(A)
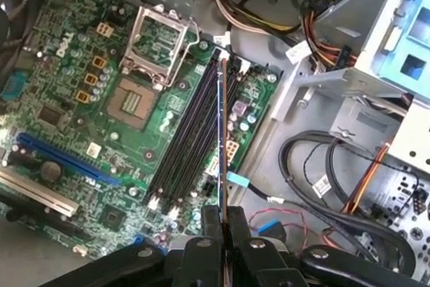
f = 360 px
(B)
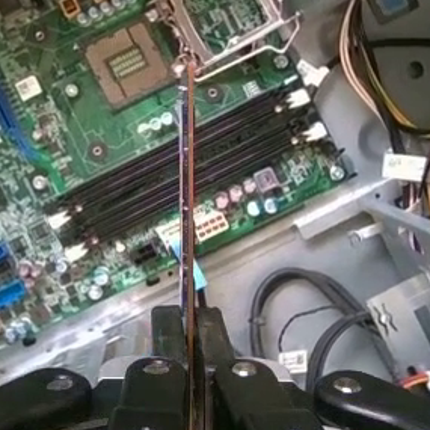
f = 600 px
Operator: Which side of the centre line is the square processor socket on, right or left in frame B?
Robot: left
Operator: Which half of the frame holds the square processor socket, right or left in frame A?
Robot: left
